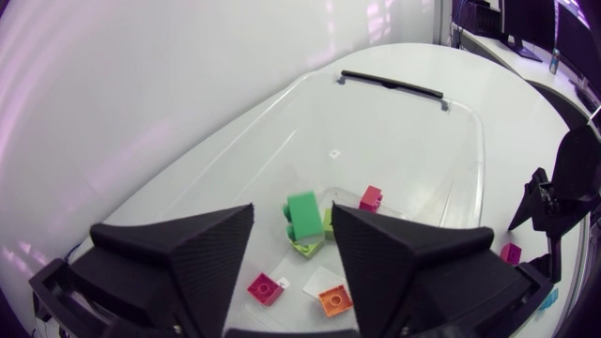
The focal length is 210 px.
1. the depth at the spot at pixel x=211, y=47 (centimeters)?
40 centimeters.
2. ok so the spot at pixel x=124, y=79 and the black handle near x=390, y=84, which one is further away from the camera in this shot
The spot at pixel x=124, y=79.
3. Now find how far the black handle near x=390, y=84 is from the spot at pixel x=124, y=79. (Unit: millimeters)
450 millimeters.
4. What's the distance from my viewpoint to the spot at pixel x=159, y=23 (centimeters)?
30 centimeters.
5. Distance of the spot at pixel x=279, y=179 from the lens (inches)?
9 inches.
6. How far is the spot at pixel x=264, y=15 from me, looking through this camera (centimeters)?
43 centimeters.
